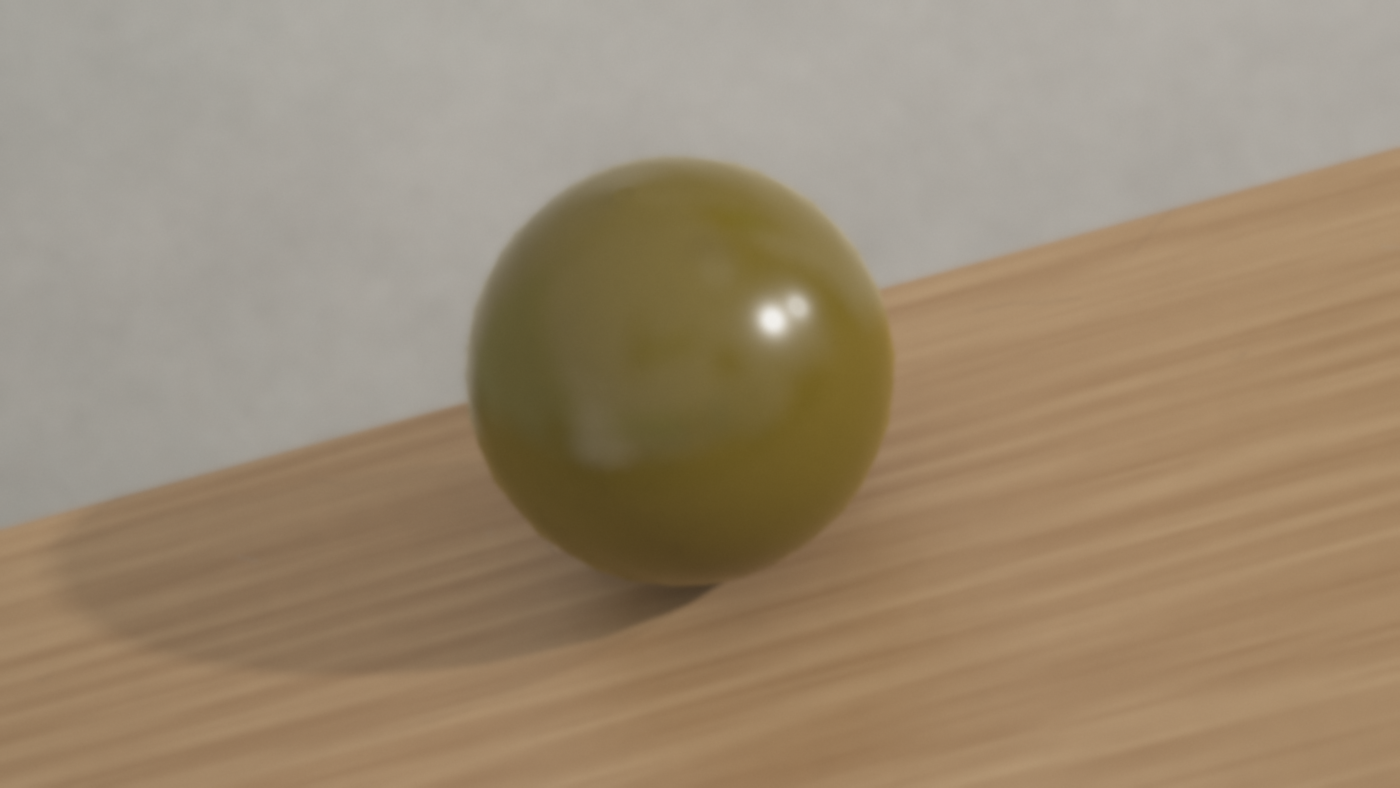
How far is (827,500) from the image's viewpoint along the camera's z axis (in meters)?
0.191

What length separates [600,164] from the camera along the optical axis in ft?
1.739

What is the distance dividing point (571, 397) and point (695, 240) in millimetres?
23

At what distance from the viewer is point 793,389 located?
0.180 metres

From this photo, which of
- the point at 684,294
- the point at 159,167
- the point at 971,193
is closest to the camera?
the point at 684,294

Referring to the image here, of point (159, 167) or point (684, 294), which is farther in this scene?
point (159, 167)

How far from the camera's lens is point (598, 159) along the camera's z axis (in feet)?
1.734

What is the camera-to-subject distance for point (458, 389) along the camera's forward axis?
58.0 cm

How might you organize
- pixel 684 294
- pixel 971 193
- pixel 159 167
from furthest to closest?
pixel 971 193 → pixel 159 167 → pixel 684 294

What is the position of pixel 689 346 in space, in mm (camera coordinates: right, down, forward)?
(-1, -5, 177)

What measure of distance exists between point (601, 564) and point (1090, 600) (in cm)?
6.2

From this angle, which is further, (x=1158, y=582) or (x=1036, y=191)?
(x=1036, y=191)

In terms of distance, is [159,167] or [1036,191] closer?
[159,167]

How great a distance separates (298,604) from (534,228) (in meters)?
0.076

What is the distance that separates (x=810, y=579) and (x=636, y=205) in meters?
0.059

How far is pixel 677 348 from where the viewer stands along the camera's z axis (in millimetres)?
177

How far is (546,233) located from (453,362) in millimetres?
390

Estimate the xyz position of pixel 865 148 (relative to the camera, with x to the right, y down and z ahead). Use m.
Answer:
(0.058, -0.086, 0.540)

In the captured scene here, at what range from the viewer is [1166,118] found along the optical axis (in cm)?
54.9

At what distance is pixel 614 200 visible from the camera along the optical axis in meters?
0.187

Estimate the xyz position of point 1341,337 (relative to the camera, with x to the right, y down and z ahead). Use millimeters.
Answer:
(92, -8, 222)

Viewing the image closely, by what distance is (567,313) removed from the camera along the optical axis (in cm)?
18.1
